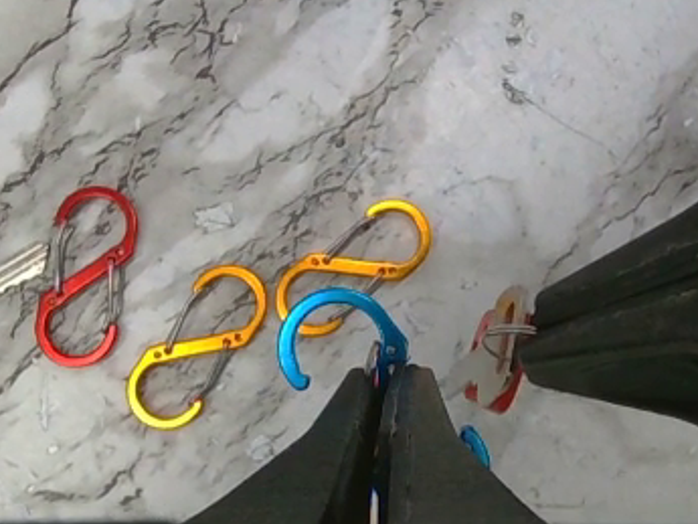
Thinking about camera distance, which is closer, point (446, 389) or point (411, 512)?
point (411, 512)

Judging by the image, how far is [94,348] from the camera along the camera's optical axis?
0.760ft

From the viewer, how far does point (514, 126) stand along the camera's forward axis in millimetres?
245

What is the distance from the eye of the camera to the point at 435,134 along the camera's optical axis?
0.797 ft

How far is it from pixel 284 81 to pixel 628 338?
0.157 meters

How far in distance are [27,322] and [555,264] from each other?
0.155 meters

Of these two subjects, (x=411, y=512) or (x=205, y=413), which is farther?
(x=205, y=413)

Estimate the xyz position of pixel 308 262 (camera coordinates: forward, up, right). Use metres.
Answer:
(0.231, 0.000, -0.011)

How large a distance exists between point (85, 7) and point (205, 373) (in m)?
0.113

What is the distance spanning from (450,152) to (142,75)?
9.4 cm

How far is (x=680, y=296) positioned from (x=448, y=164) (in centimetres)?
14.3

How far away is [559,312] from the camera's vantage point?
0.131m

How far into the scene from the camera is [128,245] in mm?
229

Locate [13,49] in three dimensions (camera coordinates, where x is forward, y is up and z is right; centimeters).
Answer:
(23.9, 6.1, -9.6)

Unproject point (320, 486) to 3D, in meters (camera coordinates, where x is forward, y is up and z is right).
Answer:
(0.088, -0.025, -0.003)

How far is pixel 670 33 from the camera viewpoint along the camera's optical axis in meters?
0.250

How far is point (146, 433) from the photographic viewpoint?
9.05 inches

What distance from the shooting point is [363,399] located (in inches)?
4.78

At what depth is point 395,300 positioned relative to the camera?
0.779 ft

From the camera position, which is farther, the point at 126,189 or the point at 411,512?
the point at 126,189

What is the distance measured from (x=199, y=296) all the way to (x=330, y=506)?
158 mm
